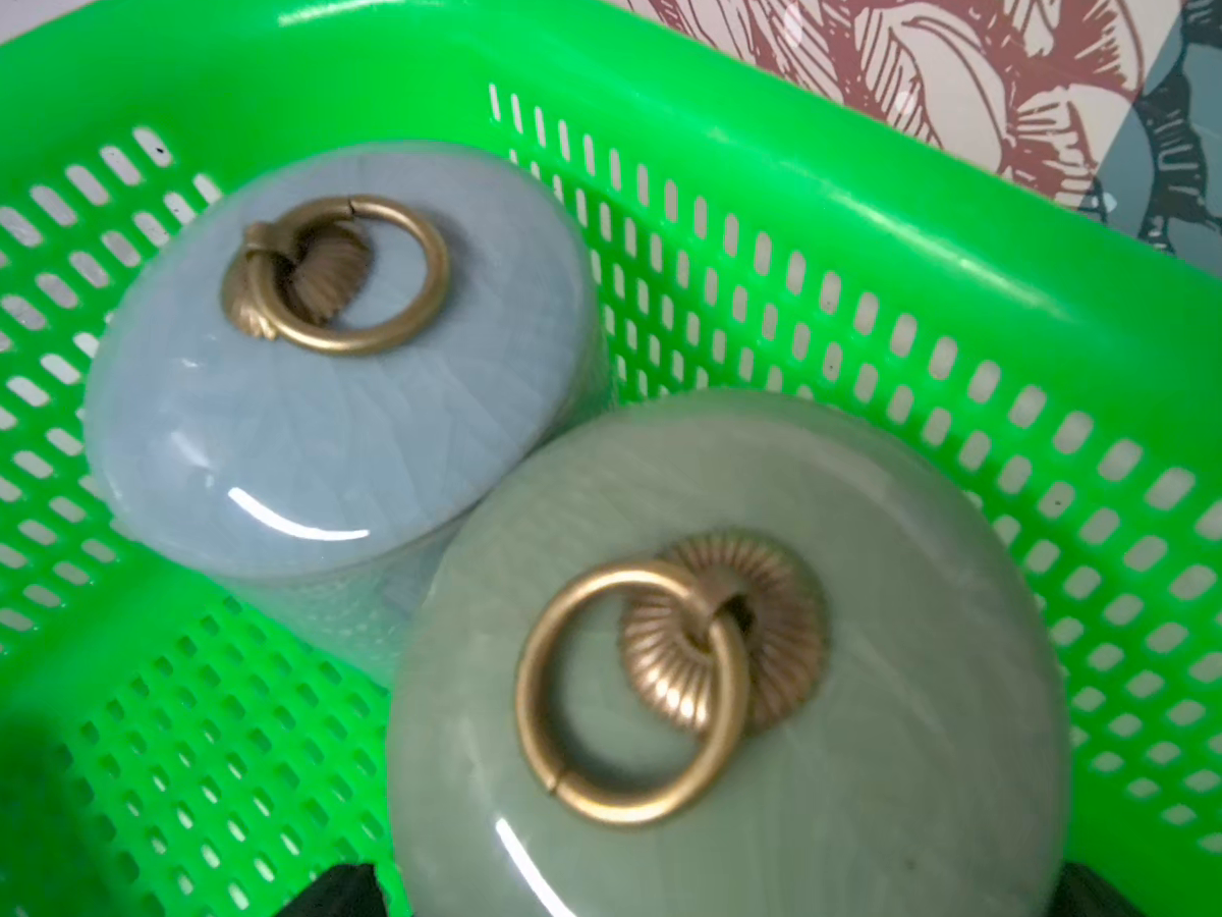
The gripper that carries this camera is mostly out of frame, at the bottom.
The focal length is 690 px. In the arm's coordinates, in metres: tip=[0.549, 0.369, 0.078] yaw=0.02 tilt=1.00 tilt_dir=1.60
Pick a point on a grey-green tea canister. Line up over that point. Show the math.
Grey-green tea canister: at (733, 722)
Spot straight below the gripper: (701, 899)
Offset right in the picture ≈ 0.003 m
Offset up in the picture ≈ 0.011 m
Picture right, in the arm's axes = (cos(yaw), sin(yaw)) = (cos(0.02), sin(0.02)) = (1.000, 0.020)
Picture up, in the arm's axes = (-sin(yaw), cos(yaw)) = (-0.020, 1.000)
Move = offset right × picture right + offset up × picture up = 0.003 × (1.000, 0.020) + 0.011 × (-0.020, 1.000) = (0.003, 0.011) m
Target = tip + move = (0.549, 0.369) + (0.003, 0.011) = (0.552, 0.380) m
Length of the move = √(0.003² + 0.011²) = 0.011 m
Lined up before the move (within 0.02 m)? 0.011 < 0.02, so yes
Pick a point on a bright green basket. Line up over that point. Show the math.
Bright green basket: at (48, 769)
Spot straight below the gripper: (701, 899)
Offset right in the picture ≈ -0.154 m
Offset up in the picture ≈ 0.027 m
Picture right, in the arm's axes = (cos(yaw), sin(yaw)) = (cos(0.02), sin(0.02)) = (1.000, 0.020)
Picture up, in the arm's axes = (-sin(yaw), cos(yaw)) = (-0.020, 1.000)
Move = offset right × picture right + offset up × picture up = -0.154 × (1.000, 0.020) + 0.027 × (-0.020, 1.000) = (-0.155, 0.024) m
Target = tip + move = (0.549, 0.369) + (-0.155, 0.024) = (0.394, 0.393) m
Length of the move = √((-0.155)² + 0.024²) = 0.157 m
Lined up before the move (within 0.02 m)? 0.157 ≥ 0.02, so no
